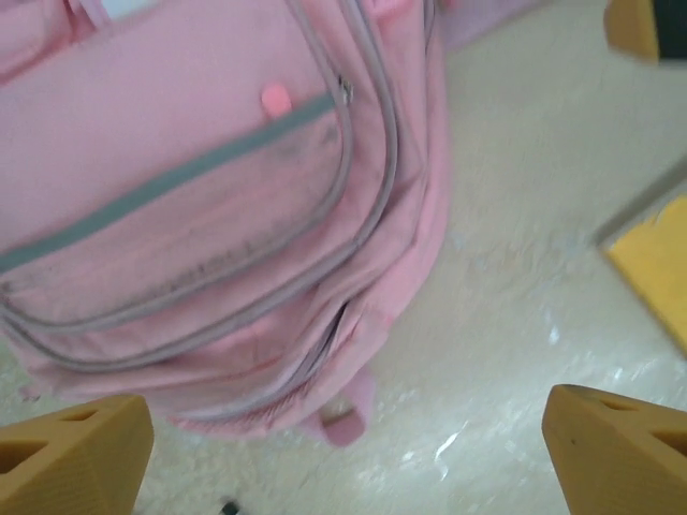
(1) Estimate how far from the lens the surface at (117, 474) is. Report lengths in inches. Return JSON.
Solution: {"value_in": 3.3}
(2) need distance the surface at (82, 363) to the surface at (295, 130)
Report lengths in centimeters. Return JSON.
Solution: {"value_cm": 18.1}
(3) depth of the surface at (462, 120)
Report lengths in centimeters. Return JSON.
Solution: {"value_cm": 27.3}
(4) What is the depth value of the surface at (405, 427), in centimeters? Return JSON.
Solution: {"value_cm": 27.5}
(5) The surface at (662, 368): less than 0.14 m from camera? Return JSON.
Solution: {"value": false}
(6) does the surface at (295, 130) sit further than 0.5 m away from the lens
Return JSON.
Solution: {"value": false}
